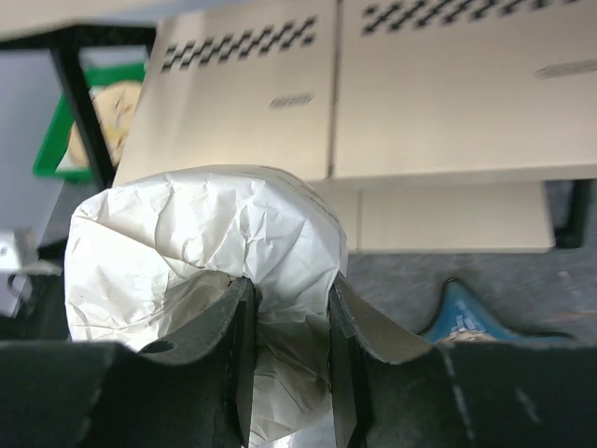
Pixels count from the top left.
proximity winner point (568, 71) vs point (166, 266):
point (166, 266)
proximity winner point (133, 268) vs point (377, 338):
point (377, 338)
proximity winner point (538, 139) vs point (423, 308):
point (538, 139)
Euclidean point (568, 71)–point (166, 266) (centimeters):
33.3
point (393, 260) distance from lens (centimeters):
50.2
